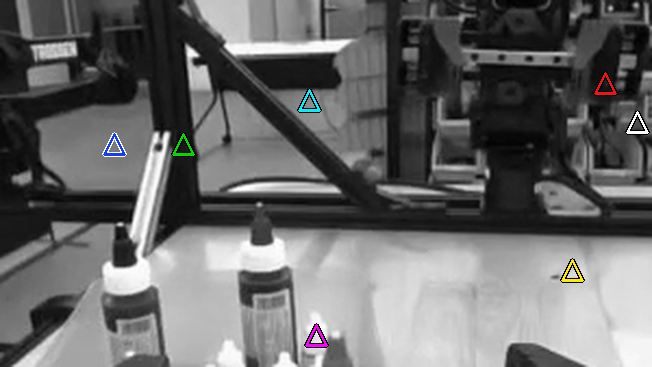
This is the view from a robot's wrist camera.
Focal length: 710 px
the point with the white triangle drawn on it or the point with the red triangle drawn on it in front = The point with the red triangle drawn on it.
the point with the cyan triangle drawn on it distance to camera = 158.0 inches.
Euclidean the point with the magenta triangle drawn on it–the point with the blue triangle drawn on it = 30.1 inches.
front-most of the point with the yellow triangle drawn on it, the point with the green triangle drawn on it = The point with the yellow triangle drawn on it.
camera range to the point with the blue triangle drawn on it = 44.1 inches.
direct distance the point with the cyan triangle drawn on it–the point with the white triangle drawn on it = 81.4 inches.
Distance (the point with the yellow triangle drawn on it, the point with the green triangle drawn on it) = 16.9 inches.
